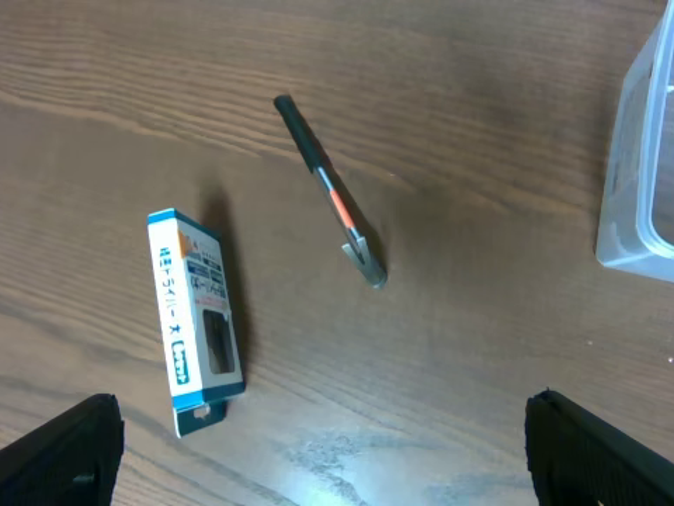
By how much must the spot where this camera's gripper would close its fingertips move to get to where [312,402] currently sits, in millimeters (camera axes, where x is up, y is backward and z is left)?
(-80, -253, 18)

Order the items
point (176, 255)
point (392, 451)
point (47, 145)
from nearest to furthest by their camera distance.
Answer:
point (176, 255) < point (392, 451) < point (47, 145)

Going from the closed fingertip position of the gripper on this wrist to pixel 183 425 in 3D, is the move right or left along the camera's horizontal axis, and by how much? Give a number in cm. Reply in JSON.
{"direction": "left", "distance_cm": 9.8}

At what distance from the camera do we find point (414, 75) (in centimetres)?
39.3

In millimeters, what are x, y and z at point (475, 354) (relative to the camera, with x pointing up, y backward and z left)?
(-76, -338, -103)

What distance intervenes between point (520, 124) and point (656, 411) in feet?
0.76

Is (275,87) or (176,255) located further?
(275,87)

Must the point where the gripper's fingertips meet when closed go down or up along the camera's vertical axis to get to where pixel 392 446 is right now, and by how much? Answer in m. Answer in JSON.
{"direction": "down", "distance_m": 0.108}

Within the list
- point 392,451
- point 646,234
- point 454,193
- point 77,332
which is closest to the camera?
point 646,234

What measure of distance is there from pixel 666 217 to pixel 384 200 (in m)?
0.21

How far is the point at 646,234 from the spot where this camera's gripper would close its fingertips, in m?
0.22

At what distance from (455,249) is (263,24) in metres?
0.28

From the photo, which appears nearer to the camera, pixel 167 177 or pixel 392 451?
pixel 392 451

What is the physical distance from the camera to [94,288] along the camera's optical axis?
1.299 feet

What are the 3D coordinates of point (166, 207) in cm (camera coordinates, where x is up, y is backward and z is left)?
(4.0, -40.1, 15.0)

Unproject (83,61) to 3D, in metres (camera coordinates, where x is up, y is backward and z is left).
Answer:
(0.191, -0.450, 0.252)

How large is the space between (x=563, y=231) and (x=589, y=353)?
0.09 metres

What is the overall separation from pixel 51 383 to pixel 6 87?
0.990 feet

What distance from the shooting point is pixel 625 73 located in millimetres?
365

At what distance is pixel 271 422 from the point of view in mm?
350

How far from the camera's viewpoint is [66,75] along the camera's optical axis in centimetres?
45.0

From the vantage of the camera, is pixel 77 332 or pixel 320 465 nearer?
pixel 320 465

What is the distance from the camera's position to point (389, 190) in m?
0.37

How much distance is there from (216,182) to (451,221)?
0.665 feet

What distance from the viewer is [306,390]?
35.1 cm

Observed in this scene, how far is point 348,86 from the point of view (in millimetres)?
400

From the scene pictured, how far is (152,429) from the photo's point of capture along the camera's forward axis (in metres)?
0.36
